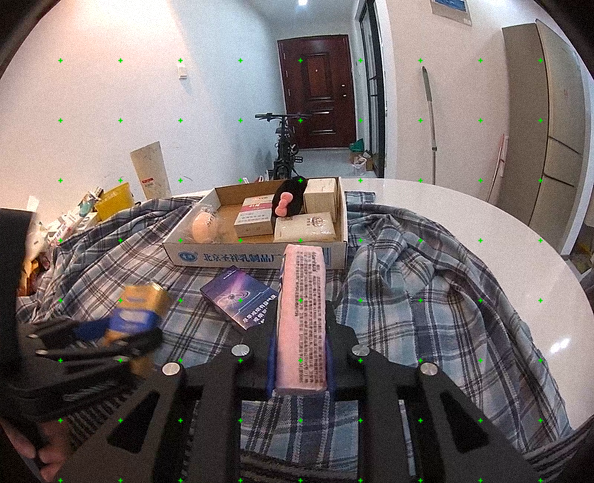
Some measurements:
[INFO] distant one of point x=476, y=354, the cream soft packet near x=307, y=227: The cream soft packet near x=307, y=227.
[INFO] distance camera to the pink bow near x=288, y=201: 30.5 centimetres.
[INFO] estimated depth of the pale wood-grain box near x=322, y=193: 30.5 centimetres.
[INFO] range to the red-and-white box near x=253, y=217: 32.8 centimetres.
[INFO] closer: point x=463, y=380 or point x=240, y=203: Point x=463, y=380.
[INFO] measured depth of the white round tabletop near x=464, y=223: 31.6 centimetres.
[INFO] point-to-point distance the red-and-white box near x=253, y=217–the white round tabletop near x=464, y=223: 35.4 centimetres.
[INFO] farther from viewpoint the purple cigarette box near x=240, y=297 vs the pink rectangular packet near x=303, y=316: The purple cigarette box.
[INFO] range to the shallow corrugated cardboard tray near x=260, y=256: 25.8 centimetres.
